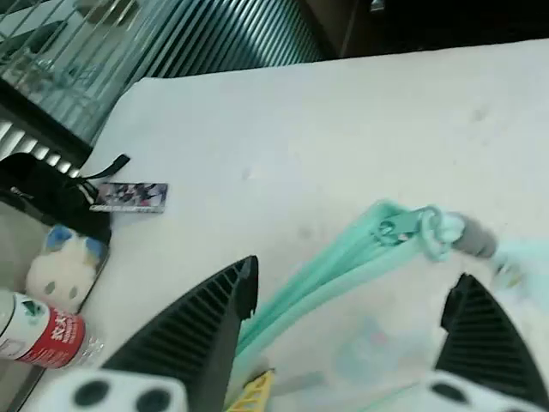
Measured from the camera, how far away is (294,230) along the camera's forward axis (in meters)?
0.421

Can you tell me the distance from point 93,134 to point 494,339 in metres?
0.772

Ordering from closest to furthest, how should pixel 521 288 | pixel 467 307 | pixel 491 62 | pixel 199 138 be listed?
pixel 467 307
pixel 521 288
pixel 491 62
pixel 199 138

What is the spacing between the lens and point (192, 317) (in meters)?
0.101

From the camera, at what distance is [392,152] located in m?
0.416

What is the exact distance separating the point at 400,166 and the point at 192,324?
347mm

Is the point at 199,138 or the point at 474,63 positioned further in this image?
the point at 199,138

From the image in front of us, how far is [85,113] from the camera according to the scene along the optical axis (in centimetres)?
73.2

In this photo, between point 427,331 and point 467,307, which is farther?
point 427,331

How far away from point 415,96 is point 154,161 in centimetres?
37.2

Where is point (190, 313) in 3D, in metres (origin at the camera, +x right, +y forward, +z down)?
(-0.024, 0.102, 0.028)

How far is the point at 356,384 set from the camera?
326 mm

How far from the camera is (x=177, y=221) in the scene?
50.0 centimetres

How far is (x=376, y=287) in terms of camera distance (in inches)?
14.07

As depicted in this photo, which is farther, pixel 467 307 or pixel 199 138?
pixel 199 138

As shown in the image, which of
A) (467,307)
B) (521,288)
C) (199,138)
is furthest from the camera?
(199,138)

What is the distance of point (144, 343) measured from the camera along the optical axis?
0.296ft

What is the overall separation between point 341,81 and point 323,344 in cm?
31.6

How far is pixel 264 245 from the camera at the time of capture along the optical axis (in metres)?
0.429

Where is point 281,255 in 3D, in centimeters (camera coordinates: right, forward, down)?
(0.0, 41.4, 5.3)

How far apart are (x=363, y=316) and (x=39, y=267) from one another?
0.371m

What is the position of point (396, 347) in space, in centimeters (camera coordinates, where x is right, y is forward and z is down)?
(9.7, 32.7, 11.9)

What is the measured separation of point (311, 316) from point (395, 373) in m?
0.089
